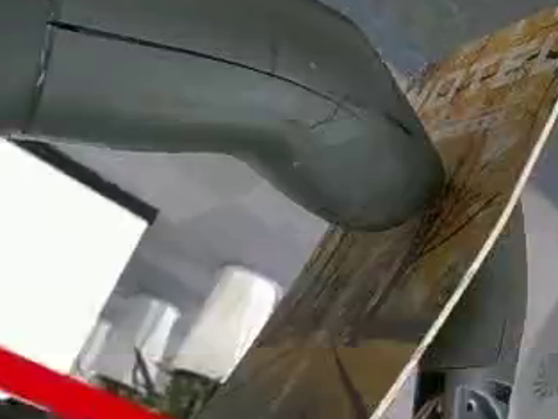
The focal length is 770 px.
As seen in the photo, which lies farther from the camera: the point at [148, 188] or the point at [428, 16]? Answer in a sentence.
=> The point at [148, 188] is further.
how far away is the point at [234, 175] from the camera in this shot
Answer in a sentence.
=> The camera is 2.31 meters from the point at [234, 175].
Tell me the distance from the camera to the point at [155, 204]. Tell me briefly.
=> Looks like 2.74 meters.
